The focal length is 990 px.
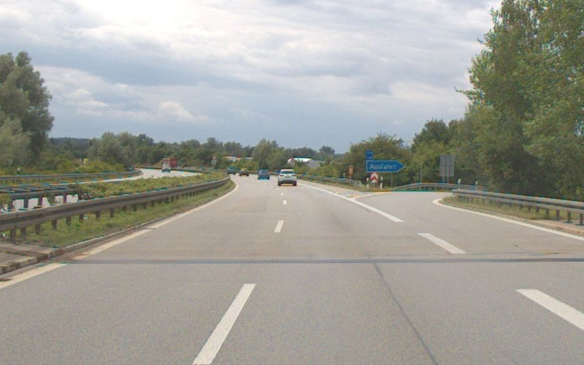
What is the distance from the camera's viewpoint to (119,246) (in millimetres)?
22203

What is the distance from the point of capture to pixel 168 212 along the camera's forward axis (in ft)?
118

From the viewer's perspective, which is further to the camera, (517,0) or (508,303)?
(517,0)

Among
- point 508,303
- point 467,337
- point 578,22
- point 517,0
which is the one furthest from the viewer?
point 517,0

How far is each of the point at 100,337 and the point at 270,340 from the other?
164cm

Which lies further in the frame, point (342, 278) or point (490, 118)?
point (490, 118)

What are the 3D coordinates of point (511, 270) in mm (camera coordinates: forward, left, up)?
(15858, -3568, -1371)

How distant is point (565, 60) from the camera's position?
125 feet

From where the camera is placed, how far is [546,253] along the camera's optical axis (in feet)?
62.9

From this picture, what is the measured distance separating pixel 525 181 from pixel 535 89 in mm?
7393

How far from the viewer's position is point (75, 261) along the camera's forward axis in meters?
18.4

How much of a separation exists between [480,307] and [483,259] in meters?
6.51

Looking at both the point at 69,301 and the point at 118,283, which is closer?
the point at 69,301

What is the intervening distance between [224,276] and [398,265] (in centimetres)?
334

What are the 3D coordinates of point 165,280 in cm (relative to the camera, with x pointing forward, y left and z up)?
(1498, 189, -140)

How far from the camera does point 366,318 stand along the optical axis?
10.8 meters

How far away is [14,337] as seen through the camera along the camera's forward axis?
32.0 ft

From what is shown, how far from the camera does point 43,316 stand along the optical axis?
439 inches

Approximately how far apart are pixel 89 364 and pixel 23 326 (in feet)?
8.18

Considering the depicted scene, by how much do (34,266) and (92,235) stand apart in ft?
20.1

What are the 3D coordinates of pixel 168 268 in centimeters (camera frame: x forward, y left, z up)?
(1683, 208, -138)

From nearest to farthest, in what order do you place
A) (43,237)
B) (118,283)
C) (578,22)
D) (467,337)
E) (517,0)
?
(467,337), (118,283), (43,237), (578,22), (517,0)

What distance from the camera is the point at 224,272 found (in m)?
16.0
